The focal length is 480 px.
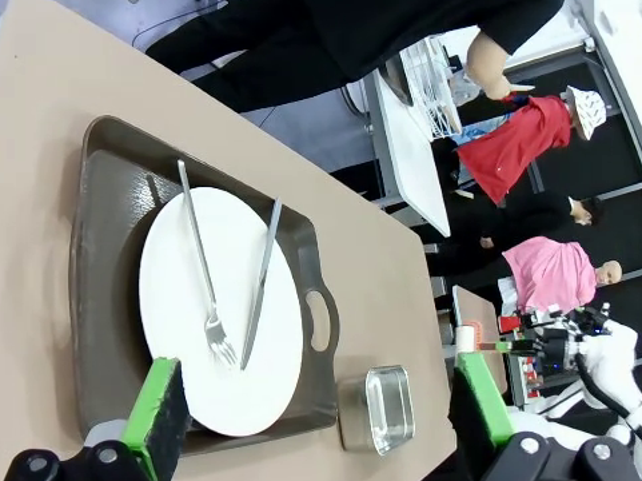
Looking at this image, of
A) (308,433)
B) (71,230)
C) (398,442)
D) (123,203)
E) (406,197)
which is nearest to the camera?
(71,230)

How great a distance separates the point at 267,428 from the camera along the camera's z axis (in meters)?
0.475

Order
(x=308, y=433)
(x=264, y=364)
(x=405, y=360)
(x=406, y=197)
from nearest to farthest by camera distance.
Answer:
1. (x=264, y=364)
2. (x=308, y=433)
3. (x=405, y=360)
4. (x=406, y=197)

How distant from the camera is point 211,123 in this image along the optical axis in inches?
22.57

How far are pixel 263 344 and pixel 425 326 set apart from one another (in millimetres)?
700

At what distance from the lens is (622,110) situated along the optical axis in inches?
151.93

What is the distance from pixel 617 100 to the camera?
3.913 metres

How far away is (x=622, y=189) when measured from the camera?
3.798m

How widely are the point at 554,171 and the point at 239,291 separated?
4.368 m

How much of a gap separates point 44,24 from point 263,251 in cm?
34.9

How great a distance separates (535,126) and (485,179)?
341 mm

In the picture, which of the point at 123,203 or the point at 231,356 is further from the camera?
the point at 231,356

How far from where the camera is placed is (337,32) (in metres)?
1.092

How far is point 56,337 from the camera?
32.2cm

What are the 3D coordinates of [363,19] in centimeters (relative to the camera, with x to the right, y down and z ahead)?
(10.2, -52.1, 106.2)

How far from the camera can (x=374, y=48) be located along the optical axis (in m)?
1.116

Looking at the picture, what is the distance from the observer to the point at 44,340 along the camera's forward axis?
31.2cm

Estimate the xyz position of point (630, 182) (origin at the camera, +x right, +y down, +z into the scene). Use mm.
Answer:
(2814, -516, 3764)

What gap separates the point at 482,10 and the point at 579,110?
131.6 centimetres

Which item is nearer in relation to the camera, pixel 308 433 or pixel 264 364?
pixel 264 364

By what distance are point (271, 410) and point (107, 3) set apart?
1.768 m

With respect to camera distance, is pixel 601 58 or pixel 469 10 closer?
pixel 469 10

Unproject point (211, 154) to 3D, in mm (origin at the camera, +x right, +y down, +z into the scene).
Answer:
(-129, -102, 558)
